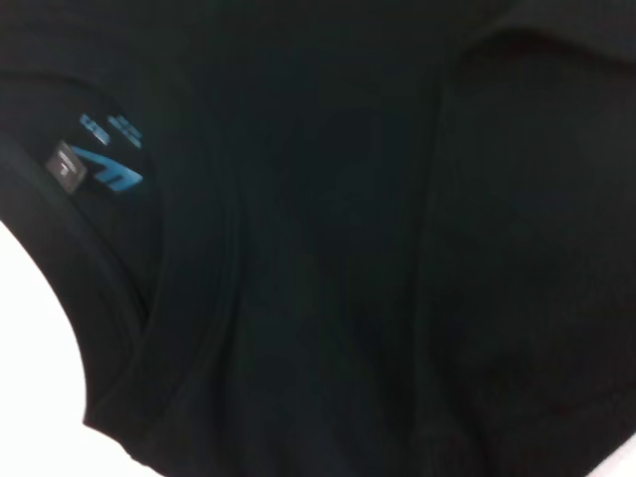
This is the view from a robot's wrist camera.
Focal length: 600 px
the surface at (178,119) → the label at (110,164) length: 0.03 meters
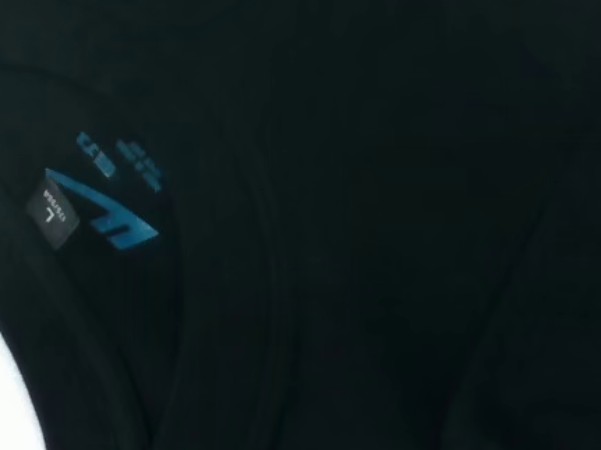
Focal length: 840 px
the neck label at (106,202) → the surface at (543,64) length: 0.13 meters
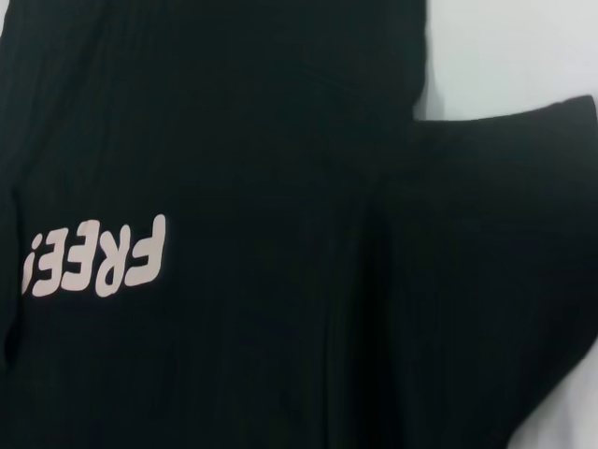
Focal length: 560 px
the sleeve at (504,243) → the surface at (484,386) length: 0.06 meters
